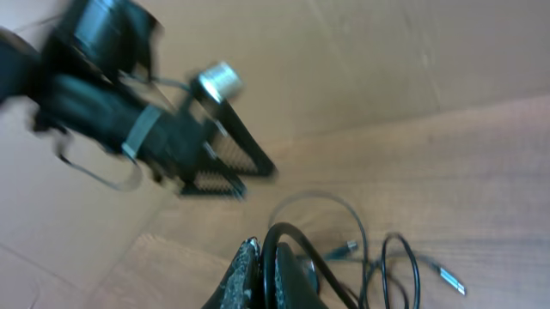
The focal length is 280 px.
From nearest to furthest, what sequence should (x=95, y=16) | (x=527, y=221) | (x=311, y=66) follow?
(x=95, y=16) < (x=527, y=221) < (x=311, y=66)

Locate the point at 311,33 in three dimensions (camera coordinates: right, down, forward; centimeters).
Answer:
(7.6, -23.4, 54.5)

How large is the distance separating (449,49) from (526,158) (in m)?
0.199

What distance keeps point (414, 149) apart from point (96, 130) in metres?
0.485

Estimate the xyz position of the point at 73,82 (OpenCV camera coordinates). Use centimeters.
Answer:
(-16.8, -6.0, 23.3)

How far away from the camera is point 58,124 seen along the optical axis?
9.43 inches

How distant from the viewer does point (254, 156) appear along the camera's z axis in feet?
0.792

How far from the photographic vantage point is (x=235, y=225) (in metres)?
0.659

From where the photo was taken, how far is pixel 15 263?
0.752 metres

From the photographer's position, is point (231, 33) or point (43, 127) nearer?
point (43, 127)

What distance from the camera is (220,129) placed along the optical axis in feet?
0.752

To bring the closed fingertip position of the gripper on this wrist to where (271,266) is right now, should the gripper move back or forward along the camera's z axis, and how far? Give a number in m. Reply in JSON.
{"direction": "back", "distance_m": 0.019}

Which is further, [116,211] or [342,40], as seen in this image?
[116,211]

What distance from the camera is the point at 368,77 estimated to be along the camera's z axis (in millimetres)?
554

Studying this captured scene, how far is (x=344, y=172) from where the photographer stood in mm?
568

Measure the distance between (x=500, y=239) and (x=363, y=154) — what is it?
282 millimetres

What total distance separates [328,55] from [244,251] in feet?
1.781

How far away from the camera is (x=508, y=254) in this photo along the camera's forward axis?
0.307 metres

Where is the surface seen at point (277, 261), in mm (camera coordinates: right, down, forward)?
(1, 30, 77)

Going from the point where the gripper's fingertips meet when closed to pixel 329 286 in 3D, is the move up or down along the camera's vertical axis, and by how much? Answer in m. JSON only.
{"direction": "down", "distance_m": 0.152}

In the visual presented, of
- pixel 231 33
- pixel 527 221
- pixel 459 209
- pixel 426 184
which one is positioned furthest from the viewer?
pixel 231 33

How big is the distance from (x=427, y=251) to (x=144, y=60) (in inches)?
15.67

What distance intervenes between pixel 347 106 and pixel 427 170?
0.237 m

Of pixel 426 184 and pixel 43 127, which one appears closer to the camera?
pixel 43 127

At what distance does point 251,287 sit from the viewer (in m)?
0.065

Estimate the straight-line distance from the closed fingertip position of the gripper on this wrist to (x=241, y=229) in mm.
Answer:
563

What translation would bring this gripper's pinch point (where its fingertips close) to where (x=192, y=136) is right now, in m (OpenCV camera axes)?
(-0.063, -0.048, 0.124)
